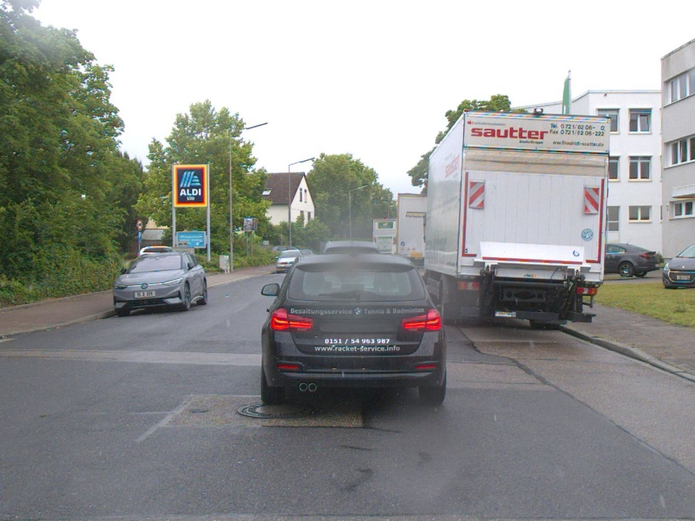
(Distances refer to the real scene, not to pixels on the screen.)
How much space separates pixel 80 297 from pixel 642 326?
17640 millimetres

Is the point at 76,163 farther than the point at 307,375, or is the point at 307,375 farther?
the point at 76,163

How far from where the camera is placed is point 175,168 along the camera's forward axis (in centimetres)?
5148

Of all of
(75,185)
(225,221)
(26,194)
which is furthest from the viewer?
(225,221)

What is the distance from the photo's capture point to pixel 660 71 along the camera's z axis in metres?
53.2

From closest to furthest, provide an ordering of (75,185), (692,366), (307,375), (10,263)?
(307,375) → (692,366) → (10,263) → (75,185)

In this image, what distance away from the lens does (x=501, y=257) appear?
48.0 ft

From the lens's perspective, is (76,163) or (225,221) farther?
(225,221)

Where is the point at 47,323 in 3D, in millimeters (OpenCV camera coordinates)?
(-6676, 1321, 19033)

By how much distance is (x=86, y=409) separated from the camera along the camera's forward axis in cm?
806

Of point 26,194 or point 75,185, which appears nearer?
point 26,194

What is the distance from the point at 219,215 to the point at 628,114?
32.6 m

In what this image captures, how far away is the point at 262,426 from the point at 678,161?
49.2 meters

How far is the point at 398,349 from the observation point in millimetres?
7416

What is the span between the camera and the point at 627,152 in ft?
219

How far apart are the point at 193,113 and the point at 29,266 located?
133 feet

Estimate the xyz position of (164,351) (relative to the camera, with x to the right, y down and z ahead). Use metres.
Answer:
(-2.79, 1.31, 13.04)

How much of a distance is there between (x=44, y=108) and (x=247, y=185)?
36.5m

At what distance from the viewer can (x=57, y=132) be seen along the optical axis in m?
26.7

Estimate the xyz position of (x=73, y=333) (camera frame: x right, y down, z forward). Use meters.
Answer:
(-5.12, 1.30, 16.03)

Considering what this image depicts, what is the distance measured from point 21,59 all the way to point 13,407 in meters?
14.6

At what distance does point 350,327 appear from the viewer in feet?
24.3

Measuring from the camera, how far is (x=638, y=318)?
58.3 feet
